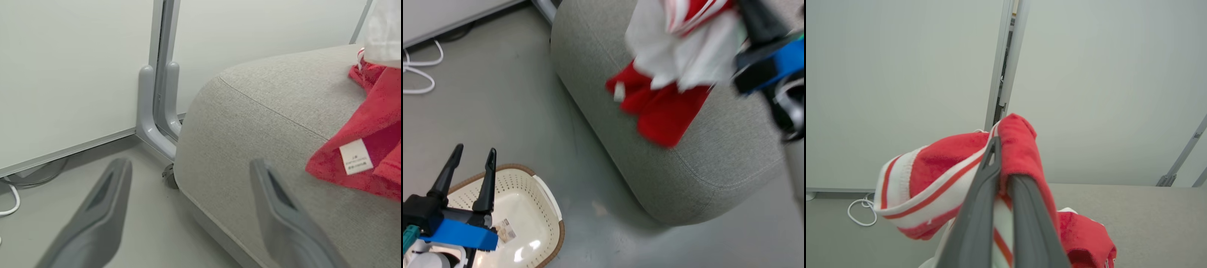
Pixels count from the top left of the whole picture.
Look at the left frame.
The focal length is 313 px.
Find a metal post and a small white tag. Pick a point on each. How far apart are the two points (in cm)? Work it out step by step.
Metal post: at (164, 84), depth: about 78.6 cm
Small white tag: at (356, 156), depth: about 32.4 cm
Gap in the image plane: about 30.5 cm
Depth gap = 78.6 - 32.4 = 46.2 cm
Total distance = sqrt(gap in the image plane^2 + depth gap^2) = sqrt(30.5^2 + 46.2^2) = 55.4 cm
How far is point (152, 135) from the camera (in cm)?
79.6
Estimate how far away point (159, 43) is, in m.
0.730
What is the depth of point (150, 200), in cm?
71.1
